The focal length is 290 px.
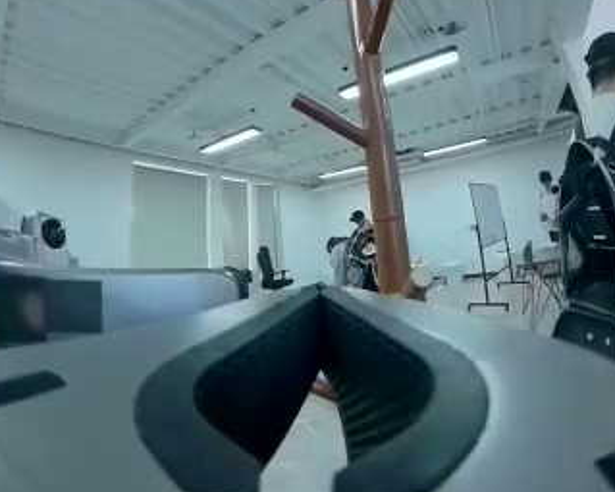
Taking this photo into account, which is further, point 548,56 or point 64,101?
point 64,101

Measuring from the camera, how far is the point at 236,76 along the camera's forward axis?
236.7 centimetres

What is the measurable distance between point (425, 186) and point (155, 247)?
17.018 feet

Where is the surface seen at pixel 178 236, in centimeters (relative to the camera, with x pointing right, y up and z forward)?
(-230.6, 9.4, 509.6)

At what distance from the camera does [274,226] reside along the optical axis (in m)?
5.658

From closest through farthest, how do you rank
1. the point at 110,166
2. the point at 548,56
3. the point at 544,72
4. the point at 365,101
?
the point at 365,101 → the point at 548,56 → the point at 544,72 → the point at 110,166

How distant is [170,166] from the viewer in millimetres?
4777

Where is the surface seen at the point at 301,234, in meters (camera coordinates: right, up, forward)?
(-0.114, 0.218, 5.762)

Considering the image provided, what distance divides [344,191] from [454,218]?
2303 millimetres

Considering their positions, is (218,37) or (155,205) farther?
(155,205)

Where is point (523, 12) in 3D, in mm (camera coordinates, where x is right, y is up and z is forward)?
(2012, 1961, 1669)

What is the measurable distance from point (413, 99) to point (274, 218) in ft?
10.829

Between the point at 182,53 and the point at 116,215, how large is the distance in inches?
122.09

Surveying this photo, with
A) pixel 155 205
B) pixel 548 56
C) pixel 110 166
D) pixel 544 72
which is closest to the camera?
pixel 548 56

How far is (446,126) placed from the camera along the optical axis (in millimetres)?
4503

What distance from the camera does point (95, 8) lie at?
1.484 m

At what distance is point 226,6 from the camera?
1.678 m

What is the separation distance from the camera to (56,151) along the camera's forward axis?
11.318ft

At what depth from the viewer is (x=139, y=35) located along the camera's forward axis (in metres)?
1.897

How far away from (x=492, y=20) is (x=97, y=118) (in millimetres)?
5092

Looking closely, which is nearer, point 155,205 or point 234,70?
point 234,70

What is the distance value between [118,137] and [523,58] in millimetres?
5741

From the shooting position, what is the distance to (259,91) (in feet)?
10.025
